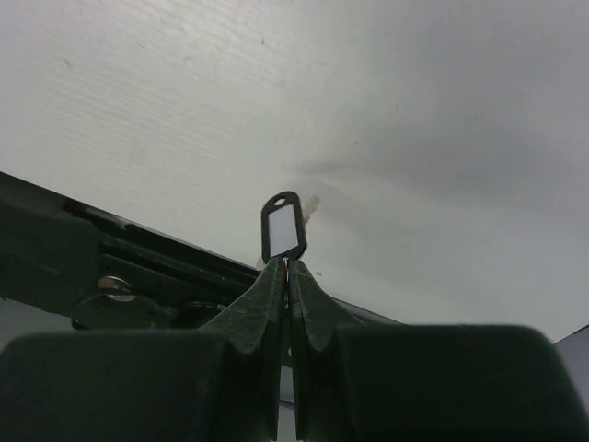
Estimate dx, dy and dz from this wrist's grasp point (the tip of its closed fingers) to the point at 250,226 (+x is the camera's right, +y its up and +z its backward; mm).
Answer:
(-24, 14, -88)

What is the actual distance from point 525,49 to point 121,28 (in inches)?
7.17

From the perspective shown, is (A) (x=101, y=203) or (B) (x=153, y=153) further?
(A) (x=101, y=203)

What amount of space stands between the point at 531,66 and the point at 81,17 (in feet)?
0.678

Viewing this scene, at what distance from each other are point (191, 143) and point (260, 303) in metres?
0.136

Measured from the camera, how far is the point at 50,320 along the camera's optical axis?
0.342 meters

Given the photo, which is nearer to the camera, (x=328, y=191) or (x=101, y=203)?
(x=328, y=191)

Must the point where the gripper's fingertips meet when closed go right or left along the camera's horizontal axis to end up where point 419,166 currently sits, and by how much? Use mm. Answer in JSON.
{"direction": "right", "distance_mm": 71}

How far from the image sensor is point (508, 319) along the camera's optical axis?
267mm

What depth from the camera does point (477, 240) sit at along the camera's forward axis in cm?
22.3

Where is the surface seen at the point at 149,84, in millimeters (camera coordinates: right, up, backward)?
(-73, 69, -184)

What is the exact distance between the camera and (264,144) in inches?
7.81

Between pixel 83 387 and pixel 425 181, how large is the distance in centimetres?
19.7

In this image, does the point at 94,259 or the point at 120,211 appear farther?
the point at 94,259

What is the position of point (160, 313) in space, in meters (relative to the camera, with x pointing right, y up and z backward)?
(-0.107, -0.076, -0.292)

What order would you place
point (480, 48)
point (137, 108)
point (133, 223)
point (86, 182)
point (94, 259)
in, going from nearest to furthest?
point (480, 48) < point (137, 108) < point (86, 182) < point (133, 223) < point (94, 259)

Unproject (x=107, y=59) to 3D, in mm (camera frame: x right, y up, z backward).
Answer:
(-92, 80, -178)

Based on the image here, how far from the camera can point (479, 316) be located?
267 mm

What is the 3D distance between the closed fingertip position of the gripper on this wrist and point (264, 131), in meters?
0.080

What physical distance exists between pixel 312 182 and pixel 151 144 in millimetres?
95

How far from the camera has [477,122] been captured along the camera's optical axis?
17.7 centimetres

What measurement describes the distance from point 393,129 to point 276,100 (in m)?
0.061

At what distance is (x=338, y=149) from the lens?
195 millimetres

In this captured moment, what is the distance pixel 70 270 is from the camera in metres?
0.289

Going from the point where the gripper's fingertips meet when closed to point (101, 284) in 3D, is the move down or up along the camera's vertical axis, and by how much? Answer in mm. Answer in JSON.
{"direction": "down", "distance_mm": 31}

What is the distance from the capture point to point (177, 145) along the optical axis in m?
0.205

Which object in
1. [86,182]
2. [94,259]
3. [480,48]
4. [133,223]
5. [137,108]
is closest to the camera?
[480,48]
